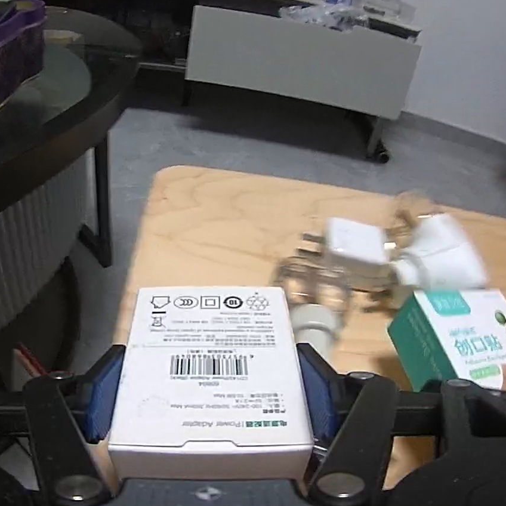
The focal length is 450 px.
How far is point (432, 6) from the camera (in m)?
1.280
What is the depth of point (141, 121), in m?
1.289
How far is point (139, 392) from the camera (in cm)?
10.9
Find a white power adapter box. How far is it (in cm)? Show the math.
Location: (211, 398)
Edge pixels: (119, 383), (302, 383)
Size in the image = 302 - 119 = 183 px
True size: about 4.7 cm
Distance = focal length * true size / size in the image = 450 * 4.7 / 183 = 11.6 cm
